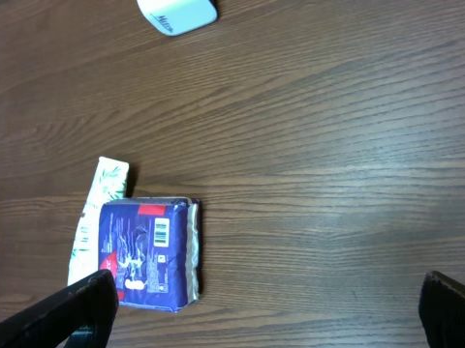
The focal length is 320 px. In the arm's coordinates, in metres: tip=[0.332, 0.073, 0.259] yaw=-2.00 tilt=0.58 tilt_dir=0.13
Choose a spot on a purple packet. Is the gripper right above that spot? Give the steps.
Purple packet: at (147, 225)
Spot straight below the gripper: (348, 217)
Gap right in the picture: about -0.229 m
Gap up in the picture: about -0.014 m
Picture right, in the arm's axes = (cos(yaw), sin(yaw)) = (cos(-2.00), sin(-2.00)) = (-0.416, -0.909)
Picture up, in the arm's axes = (-sin(yaw), cos(yaw)) = (0.909, -0.416)
Move = gap right * picture right + gap up * picture up = -0.229 * (-0.416, -0.909) + (-0.014) * (0.909, -0.416) = (0.083, 0.214) m
New position = tip + move = (0.332, 0.073) + (0.083, 0.214) = (0.415, 0.287) m
Length of the move = sqrt(0.083^2 + 0.214^2) = 0.230 m
Lined up (within 0.02 m)? 0.230 >= 0.02, so no
